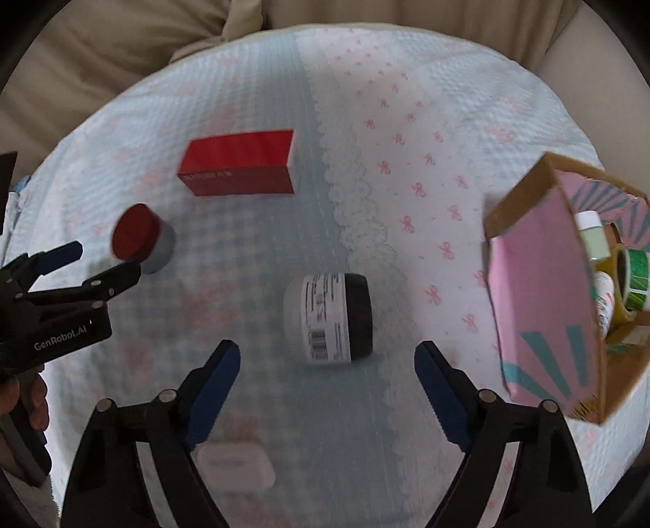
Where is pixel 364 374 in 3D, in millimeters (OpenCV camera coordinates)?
(26, 65, 157)

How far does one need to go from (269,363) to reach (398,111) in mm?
280

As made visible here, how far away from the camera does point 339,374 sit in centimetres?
15.8

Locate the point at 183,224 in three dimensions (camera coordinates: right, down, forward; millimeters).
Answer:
(-127, -47, 193)

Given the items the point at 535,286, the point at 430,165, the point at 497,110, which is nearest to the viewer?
the point at 535,286

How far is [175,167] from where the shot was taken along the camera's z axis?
0.21 metres

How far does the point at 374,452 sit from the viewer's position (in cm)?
14.0

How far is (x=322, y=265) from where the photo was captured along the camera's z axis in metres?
0.18

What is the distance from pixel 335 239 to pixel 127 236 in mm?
168

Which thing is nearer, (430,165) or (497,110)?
(430,165)

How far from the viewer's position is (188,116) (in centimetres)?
24.0

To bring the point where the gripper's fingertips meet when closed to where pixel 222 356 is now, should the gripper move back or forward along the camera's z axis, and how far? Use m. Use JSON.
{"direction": "back", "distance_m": 0.039}

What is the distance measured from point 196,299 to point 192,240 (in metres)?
0.05

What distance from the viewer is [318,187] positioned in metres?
0.20

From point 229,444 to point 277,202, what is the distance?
19.5cm

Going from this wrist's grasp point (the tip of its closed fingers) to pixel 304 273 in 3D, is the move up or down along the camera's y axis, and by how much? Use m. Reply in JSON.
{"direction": "up", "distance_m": 0.039}

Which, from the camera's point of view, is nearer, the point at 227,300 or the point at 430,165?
the point at 227,300

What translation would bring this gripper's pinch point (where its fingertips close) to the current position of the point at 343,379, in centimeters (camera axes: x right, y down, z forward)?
(1.1, 3.2, 2.7)

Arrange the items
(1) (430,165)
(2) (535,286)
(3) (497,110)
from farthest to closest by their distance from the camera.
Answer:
(3) (497,110) → (1) (430,165) → (2) (535,286)

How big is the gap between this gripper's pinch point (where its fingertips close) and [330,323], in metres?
0.01

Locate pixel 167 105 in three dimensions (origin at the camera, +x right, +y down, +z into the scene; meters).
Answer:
(-0.242, -0.263, 0.255)

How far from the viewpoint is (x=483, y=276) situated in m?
0.17

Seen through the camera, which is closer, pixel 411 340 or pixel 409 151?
pixel 411 340

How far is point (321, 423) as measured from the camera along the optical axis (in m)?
0.15

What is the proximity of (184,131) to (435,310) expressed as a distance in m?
0.33

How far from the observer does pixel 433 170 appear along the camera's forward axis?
0.20 m

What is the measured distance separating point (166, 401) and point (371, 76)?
374 mm
